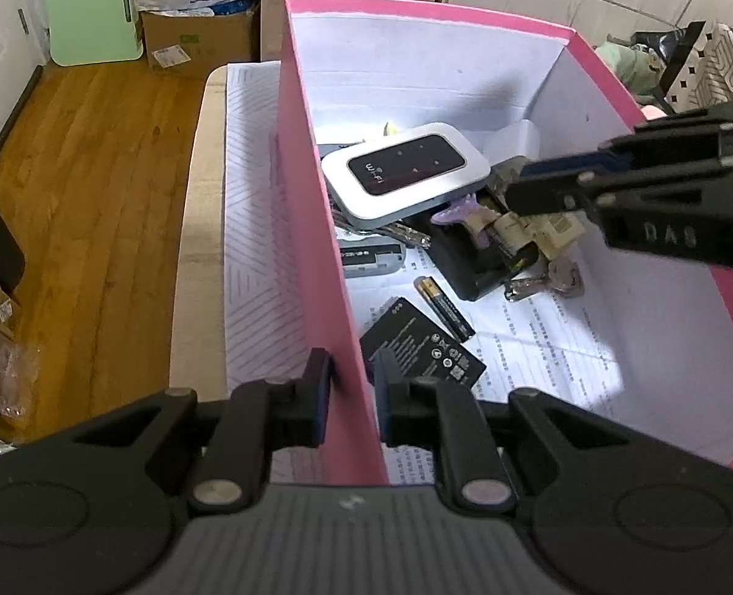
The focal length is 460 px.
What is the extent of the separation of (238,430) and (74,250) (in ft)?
3.713

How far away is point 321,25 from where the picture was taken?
0.238 meters

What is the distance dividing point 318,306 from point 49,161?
1299mm

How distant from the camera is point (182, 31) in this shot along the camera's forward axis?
110.8 centimetres

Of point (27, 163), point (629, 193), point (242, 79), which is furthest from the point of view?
point (27, 163)

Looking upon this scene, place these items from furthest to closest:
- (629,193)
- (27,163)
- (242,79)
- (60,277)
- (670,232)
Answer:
1. (27,163)
2. (60,277)
3. (242,79)
4. (629,193)
5. (670,232)

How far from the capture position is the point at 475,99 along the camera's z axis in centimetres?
31.0

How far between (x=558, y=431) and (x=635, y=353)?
0.744 ft

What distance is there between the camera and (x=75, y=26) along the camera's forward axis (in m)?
1.113

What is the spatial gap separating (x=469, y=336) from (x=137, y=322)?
0.869 m

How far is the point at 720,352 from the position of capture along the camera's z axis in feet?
0.633

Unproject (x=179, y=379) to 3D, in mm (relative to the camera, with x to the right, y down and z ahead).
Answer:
(-98, 45, 229)

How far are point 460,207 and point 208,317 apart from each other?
0.529 feet

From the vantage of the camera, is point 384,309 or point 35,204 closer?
point 384,309

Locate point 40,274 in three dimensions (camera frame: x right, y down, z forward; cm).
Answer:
(-78.9, -3.7, 92.5)

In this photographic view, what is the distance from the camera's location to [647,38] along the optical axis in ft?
3.302

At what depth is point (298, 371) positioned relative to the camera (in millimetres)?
238

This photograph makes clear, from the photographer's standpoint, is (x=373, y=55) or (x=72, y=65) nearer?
(x=373, y=55)

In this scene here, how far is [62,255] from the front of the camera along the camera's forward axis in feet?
3.136

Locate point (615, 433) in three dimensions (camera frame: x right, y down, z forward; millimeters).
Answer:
(44, 25, 71)

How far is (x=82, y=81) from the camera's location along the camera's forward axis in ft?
3.964

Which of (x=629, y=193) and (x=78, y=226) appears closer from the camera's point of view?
(x=629, y=193)

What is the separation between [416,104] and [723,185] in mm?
229
